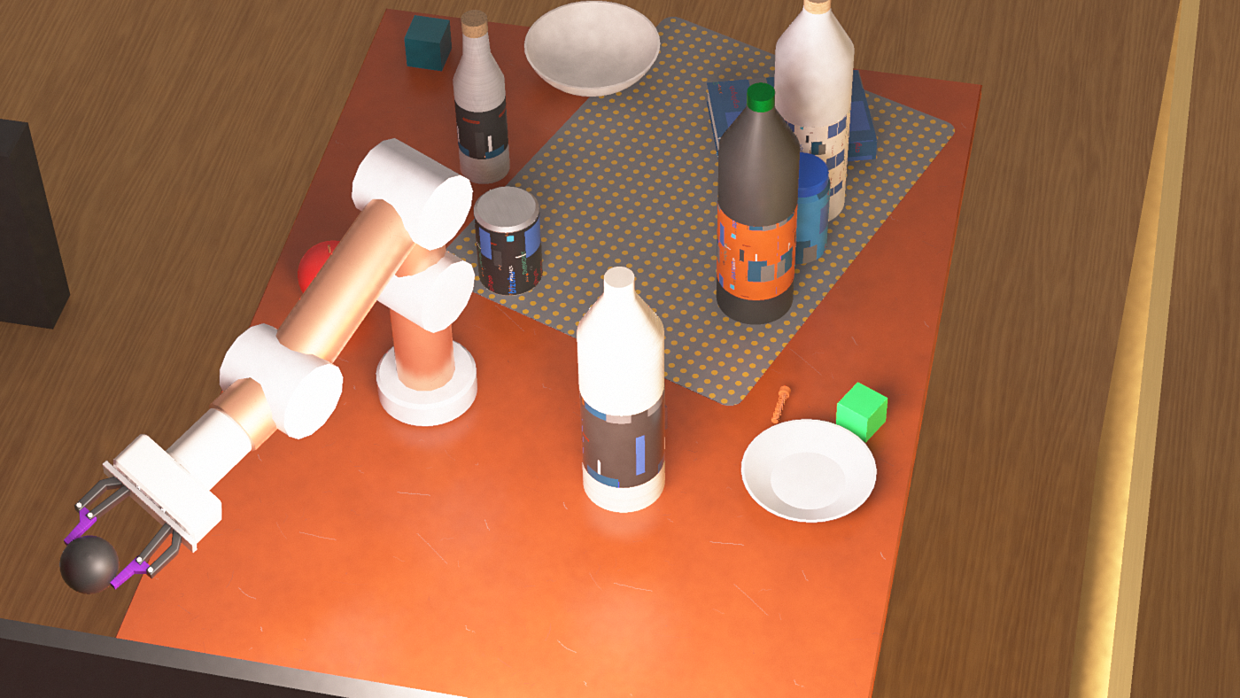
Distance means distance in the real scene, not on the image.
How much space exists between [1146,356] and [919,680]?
0.900 metres

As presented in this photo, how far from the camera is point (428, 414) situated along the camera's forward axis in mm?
2818

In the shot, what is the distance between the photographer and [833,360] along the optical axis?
2.893 m

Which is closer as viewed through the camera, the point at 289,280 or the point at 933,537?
the point at 289,280

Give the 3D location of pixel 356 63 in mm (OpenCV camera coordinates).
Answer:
(-433, -470, 4257)

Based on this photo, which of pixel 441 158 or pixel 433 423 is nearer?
pixel 433 423

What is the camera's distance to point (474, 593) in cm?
267.9

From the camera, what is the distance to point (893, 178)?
10.146 feet

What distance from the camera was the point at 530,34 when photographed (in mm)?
3216

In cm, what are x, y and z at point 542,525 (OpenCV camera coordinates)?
(-8.2, 18.7, 273.9)

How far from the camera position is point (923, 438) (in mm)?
3681

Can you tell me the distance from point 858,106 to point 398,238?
74.9cm

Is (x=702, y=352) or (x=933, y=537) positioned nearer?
(x=702, y=352)

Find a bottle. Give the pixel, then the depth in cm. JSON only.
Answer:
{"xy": [757, 212], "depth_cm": 280.3}

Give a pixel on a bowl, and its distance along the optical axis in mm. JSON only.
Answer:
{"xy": [592, 47], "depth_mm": 3258}

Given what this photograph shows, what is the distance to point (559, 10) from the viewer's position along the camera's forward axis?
10.655 feet

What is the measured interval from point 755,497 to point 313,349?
1.632 ft

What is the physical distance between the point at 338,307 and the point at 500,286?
1.270 feet

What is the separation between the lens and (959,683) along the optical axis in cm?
339.1
